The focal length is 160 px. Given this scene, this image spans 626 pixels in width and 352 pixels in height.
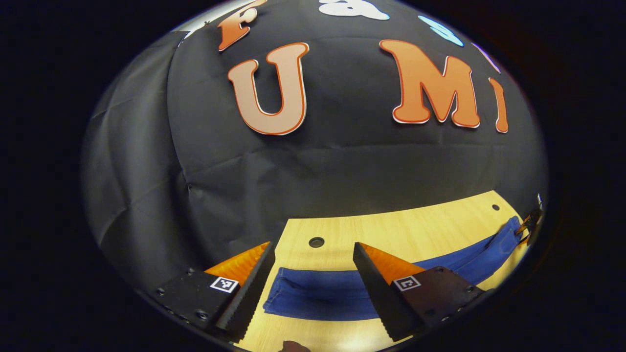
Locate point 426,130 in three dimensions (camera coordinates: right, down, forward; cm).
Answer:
(32.5, -16.0, 34.3)

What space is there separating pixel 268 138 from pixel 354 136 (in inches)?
9.02

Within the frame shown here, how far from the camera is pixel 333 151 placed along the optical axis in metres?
0.413

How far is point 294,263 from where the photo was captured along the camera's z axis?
39.5 cm

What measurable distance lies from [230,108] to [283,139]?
7.27 inches

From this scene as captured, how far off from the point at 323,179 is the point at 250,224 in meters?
0.374

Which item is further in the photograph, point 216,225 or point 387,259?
point 216,225

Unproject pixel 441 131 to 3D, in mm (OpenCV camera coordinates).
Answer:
(387, -166, 333)

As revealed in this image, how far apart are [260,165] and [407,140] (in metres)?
0.436

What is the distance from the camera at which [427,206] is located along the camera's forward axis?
519 mm

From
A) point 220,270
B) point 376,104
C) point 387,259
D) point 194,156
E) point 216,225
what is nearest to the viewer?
point 220,270

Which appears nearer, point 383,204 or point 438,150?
point 438,150

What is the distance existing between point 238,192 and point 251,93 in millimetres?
369

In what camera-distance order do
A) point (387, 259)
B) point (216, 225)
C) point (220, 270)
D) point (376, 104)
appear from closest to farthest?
point (220, 270) → point (387, 259) → point (376, 104) → point (216, 225)

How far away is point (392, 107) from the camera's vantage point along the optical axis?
32.3cm

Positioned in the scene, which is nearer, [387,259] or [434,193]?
[387,259]

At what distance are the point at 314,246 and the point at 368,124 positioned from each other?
1.429ft

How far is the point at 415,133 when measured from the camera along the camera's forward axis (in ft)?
1.163

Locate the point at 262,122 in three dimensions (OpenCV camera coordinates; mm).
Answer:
(-131, -166, 361)

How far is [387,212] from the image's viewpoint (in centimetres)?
54.2

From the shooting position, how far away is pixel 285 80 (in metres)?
0.291

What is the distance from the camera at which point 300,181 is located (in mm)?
475

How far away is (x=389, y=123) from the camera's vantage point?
35.2cm
